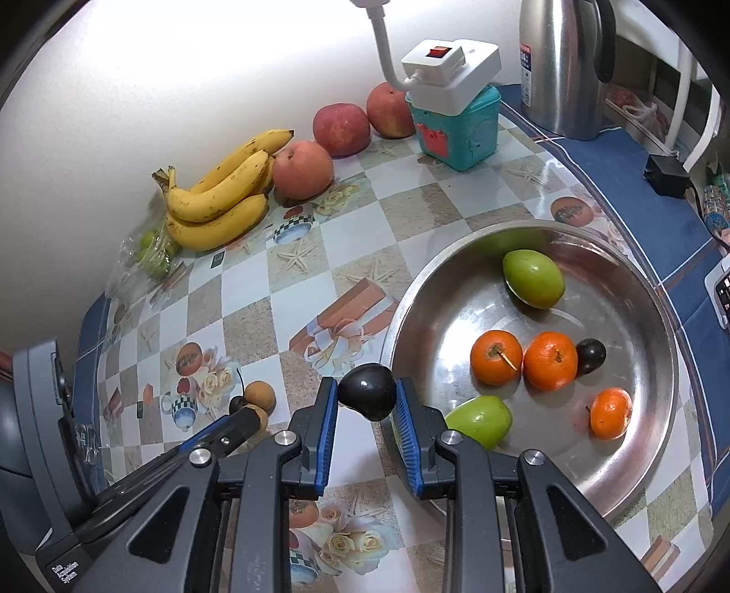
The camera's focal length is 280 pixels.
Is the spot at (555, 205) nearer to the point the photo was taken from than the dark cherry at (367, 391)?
no

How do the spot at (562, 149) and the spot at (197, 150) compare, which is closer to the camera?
the spot at (562, 149)

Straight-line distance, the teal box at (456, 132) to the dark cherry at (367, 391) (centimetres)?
24 cm

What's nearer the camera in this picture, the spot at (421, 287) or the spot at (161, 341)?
the spot at (421, 287)

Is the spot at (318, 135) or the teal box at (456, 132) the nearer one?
the teal box at (456, 132)

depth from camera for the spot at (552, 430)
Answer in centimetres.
15 cm

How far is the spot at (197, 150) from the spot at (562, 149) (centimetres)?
51 cm

